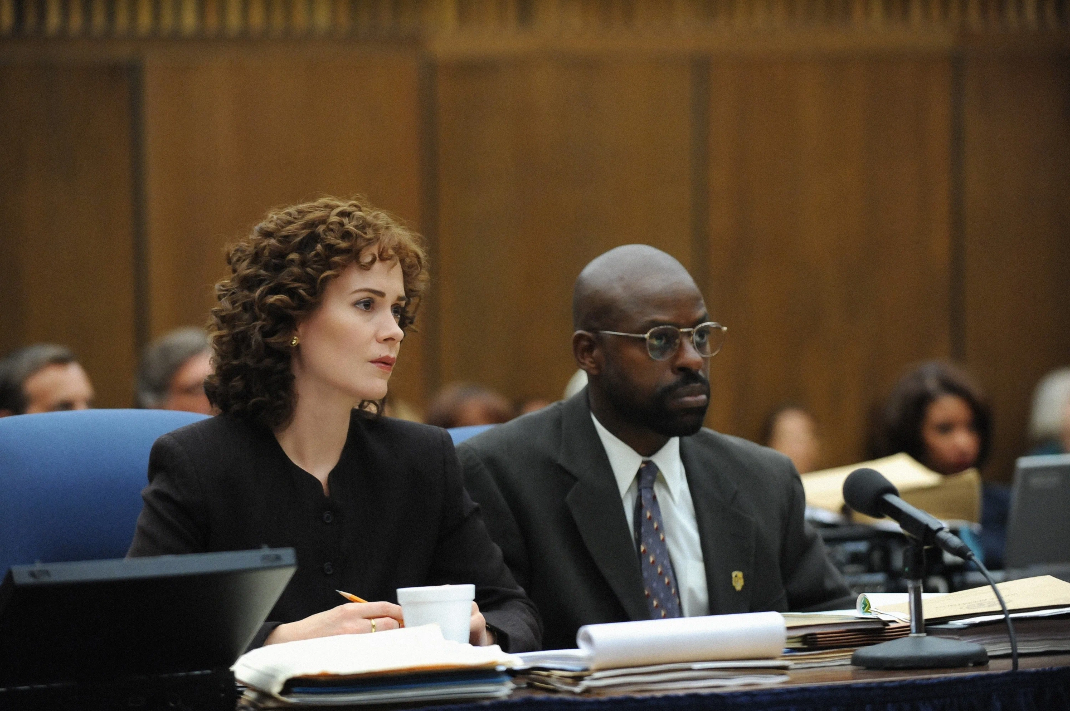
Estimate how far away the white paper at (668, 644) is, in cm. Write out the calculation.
Edge pixels: (579, 647), (785, 633)
Real span across the line of sight ≈ 26.0 cm
Apparent span = √((785 − 579)² + (647 − 633)²) = 206 px
Focal length ≈ 2640 px
Depth = focal length × real span / apparent span = 2640 × 26.0 / 206 = 333.2 cm
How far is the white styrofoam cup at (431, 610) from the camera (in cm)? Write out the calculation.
Edge pixels: (396, 594), (475, 594)
Real span across the line of sight ≈ 10.5 cm
Apparent span = 475 − 396 = 79 px
Depth = focal length × real span / apparent span = 2640 × 10.5 / 79 = 350.9 cm
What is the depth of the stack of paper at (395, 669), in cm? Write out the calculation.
Edge pixels: (234, 676), (519, 658)
Real span across the line of sight ≈ 33.5 cm
Apparent span = √((519 − 234)² + (676 − 658)²) = 286 px
Depth = focal length × real span / apparent span = 2640 × 33.5 / 286 = 309.2 cm
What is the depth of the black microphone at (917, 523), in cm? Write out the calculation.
Edge pixels: (845, 479), (974, 554)
Real span across the line of sight ≈ 20.8 cm
Apparent span = √((974 − 845)² + (554 − 479)²) = 149 px
Depth = focal length × real span / apparent span = 2640 × 20.8 / 149 = 368.5 cm
